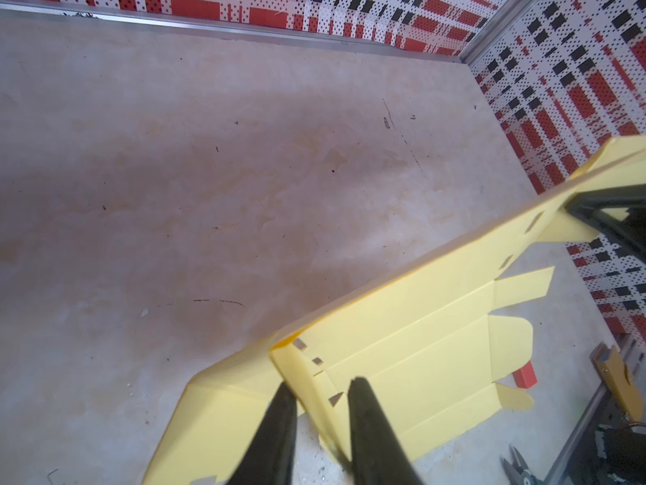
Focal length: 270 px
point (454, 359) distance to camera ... 0.25 metres.
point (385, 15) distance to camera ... 0.55 metres.
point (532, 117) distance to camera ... 0.67 metres.
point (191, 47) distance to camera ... 0.36 metres.
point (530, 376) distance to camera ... 0.42 metres.
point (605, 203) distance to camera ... 0.17 metres.
